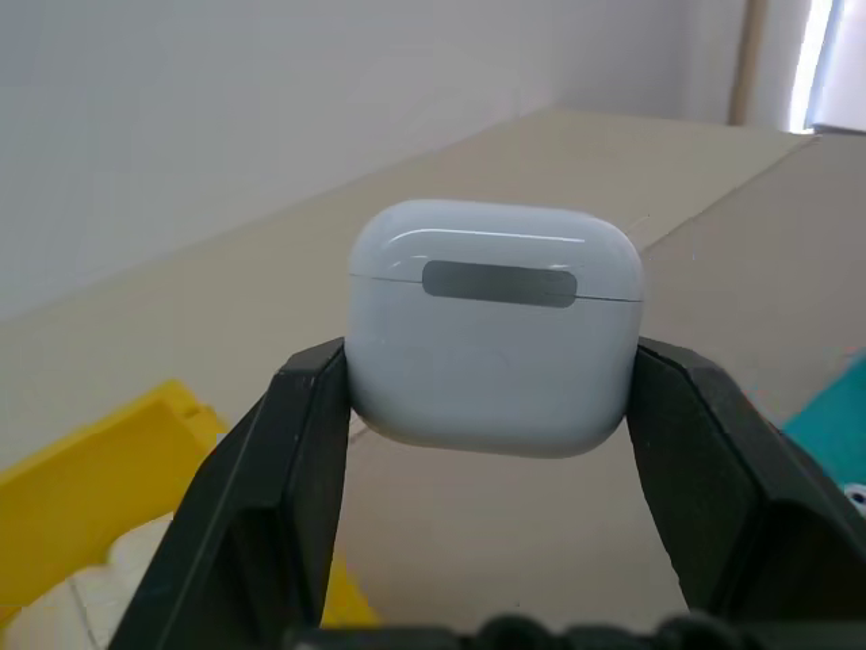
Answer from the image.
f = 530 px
<question>What width must the gripper clear to close on the white case? A rough figure will do.</question>
<answer>0.05 m</answer>
<question>Looking at this photo, what's the depth of the white case? A rough figure will do.</question>
<answer>0.09 m</answer>
